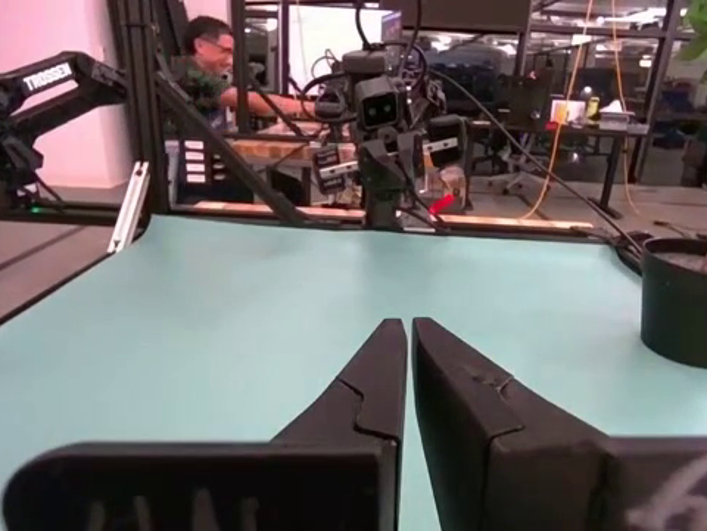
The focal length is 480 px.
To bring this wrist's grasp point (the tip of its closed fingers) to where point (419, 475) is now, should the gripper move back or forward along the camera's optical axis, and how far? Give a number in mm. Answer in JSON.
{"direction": "forward", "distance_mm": 189}

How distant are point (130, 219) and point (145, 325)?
0.275 metres

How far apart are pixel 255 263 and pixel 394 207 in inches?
9.82

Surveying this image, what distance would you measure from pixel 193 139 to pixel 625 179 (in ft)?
16.679

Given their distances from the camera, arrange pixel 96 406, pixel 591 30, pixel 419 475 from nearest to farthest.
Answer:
pixel 419 475 → pixel 96 406 → pixel 591 30

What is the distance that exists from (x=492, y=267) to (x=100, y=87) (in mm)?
632

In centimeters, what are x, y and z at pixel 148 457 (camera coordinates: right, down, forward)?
(-1.5, 1.4, 3.5)

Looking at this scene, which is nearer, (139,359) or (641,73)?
(139,359)

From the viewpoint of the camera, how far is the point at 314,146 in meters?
0.562

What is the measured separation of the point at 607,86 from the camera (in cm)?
416.7

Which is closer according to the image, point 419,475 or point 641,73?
point 419,475

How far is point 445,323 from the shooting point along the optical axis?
48.6 cm

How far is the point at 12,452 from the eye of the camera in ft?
1.017

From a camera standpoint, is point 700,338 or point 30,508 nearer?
point 30,508

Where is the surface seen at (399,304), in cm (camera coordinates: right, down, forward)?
(5.1, 4.2, 52.2)

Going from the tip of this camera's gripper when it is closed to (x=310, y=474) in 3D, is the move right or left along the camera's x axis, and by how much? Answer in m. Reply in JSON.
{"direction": "left", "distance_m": 0.018}

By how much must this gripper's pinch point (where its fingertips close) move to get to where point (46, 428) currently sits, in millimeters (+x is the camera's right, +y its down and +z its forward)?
(-223, 92, 222)

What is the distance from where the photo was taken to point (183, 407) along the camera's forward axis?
1.162 feet

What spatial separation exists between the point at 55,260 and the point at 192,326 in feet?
0.927

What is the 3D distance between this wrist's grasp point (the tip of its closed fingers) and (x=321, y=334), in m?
0.356

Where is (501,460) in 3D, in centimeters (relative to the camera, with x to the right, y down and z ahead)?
(1.7, 2.3, 5.6)

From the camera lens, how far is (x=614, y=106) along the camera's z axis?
13.775ft

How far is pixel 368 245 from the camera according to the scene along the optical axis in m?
0.701

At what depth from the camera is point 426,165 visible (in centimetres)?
65.7

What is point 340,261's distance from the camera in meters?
0.635

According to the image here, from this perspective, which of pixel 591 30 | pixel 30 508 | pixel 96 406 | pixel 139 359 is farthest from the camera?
pixel 591 30

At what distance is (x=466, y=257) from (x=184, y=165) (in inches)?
18.11
